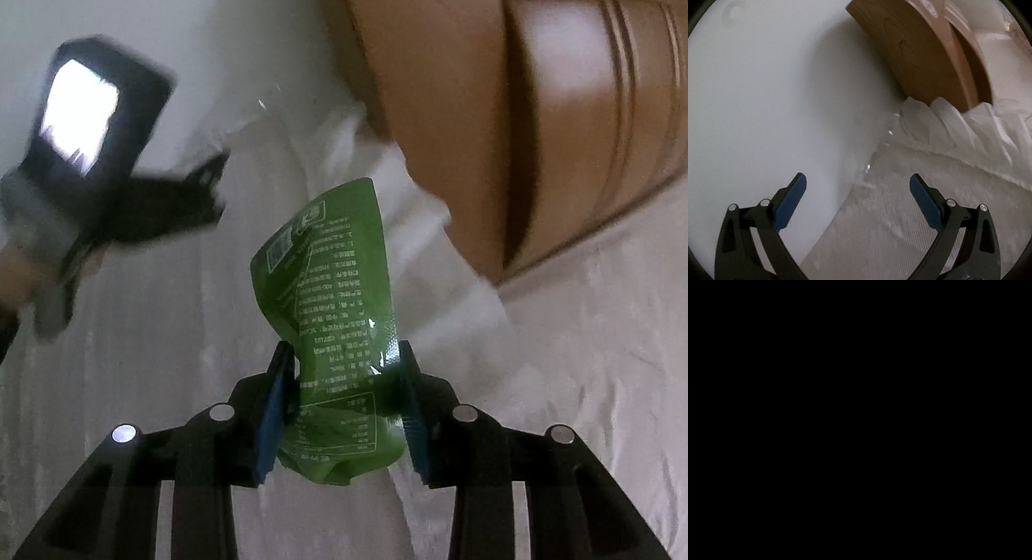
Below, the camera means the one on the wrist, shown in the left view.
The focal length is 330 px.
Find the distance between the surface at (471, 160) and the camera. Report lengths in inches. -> Estimated at 11.1 inches.
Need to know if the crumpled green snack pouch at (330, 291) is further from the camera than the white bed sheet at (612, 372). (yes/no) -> no
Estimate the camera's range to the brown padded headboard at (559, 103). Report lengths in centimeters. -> Roughly 22.0 centimeters from the viewpoint.
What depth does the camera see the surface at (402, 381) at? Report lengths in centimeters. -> Its depth is about 10.2 centimeters.
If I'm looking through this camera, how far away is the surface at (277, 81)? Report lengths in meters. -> About 0.281 meters from the camera.
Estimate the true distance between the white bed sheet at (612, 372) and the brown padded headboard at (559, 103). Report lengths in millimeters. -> Around 407 millimeters, point to point.
